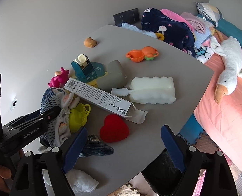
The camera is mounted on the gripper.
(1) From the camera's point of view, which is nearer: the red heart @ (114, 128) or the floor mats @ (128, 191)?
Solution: Looks like the red heart.
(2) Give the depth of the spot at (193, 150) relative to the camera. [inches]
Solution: It's roughly 2.4 in from the lens.
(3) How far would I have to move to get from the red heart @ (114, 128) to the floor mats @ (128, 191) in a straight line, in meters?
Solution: Roughly 0.832 m.
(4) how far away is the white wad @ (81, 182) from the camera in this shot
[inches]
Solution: Somewhere near 4.8 in.
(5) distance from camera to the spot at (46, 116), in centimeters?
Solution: The spot at (46, 116) sits about 13.1 cm away.
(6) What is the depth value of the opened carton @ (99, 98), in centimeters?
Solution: The depth is 18.1 cm.
